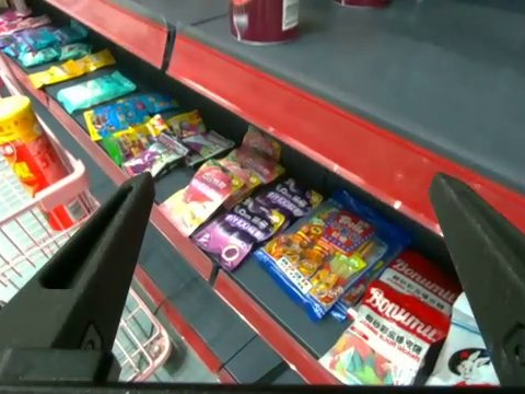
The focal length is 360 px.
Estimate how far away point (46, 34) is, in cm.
139.8
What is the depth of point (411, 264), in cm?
63.4
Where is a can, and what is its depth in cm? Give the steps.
Pixel: (261, 18)
Edge pixels: (230, 22), (298, 22)
Apparent size = 298 − 230 = 68 px
True size ≈ 5.8 cm
Distance = focal length × true size ÷ apparent size = 360 × 5.8 ÷ 68 = 30.7 cm
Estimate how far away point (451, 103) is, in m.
0.249
